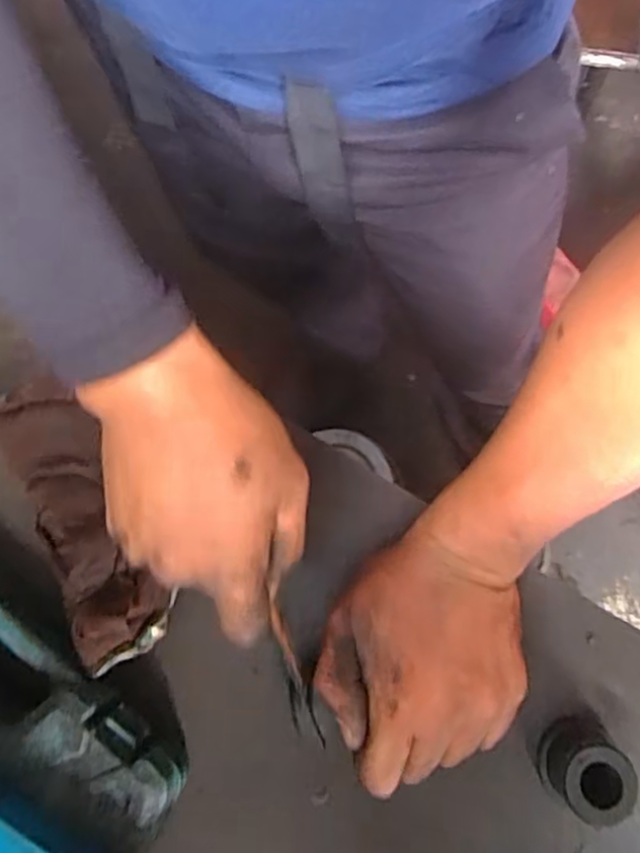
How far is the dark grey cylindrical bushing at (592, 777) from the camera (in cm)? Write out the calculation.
Endpoints: (549, 725), (626, 819)
Physical size ≈ 6.7 cm
Apparent size = √((626 − 549)² + (819 − 725)²) = 122 px
Focal length ≈ 690 px
Depth = focal length × physical size / apparent size = 690 × 6.7 / 122 = 37.9 cm
